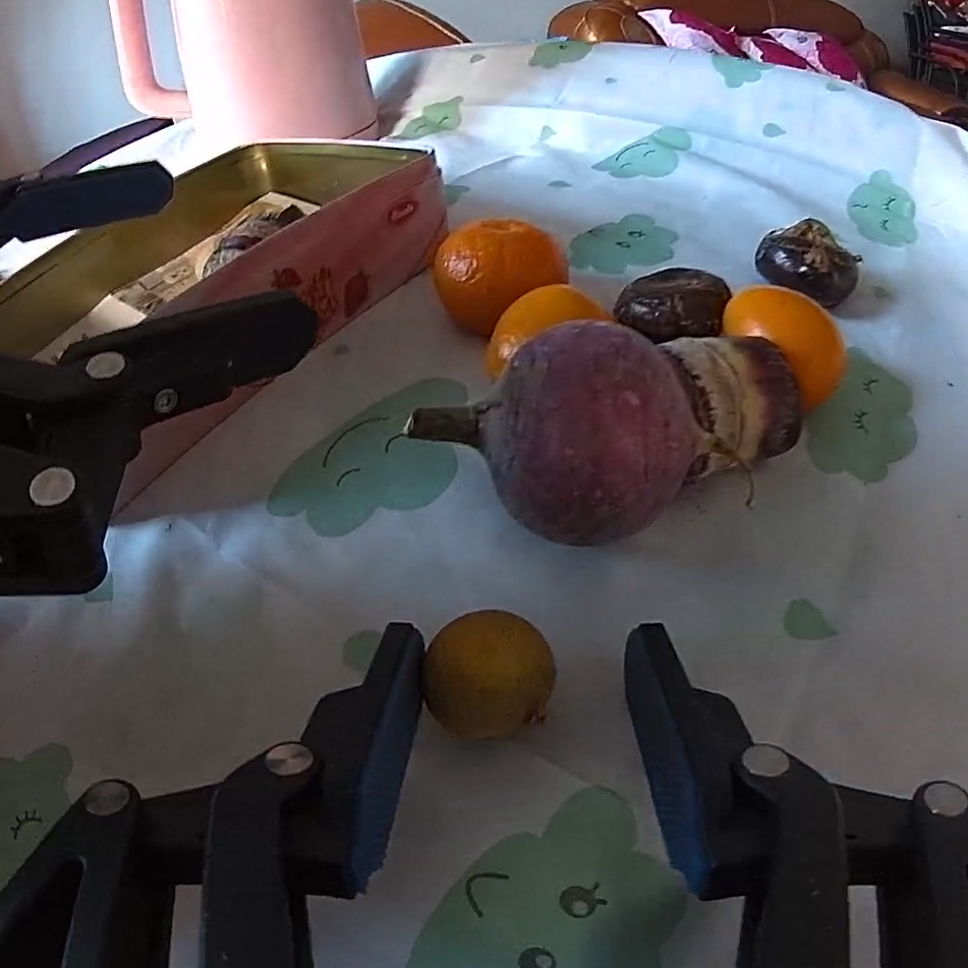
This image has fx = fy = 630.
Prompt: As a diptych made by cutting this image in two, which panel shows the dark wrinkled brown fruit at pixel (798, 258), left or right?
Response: Right.

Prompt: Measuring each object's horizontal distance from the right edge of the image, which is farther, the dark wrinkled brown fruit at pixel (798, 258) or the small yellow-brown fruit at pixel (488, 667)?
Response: The small yellow-brown fruit.

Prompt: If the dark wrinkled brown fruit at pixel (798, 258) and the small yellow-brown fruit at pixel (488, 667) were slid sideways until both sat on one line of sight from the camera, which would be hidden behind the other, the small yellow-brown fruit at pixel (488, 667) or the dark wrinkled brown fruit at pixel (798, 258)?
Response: The dark wrinkled brown fruit.

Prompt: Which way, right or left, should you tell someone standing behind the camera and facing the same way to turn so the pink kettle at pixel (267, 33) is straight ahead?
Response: Left.

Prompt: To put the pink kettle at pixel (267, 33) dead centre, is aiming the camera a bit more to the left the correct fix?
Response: Yes.

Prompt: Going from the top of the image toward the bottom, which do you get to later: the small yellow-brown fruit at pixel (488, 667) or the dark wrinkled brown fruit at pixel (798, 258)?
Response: The small yellow-brown fruit.

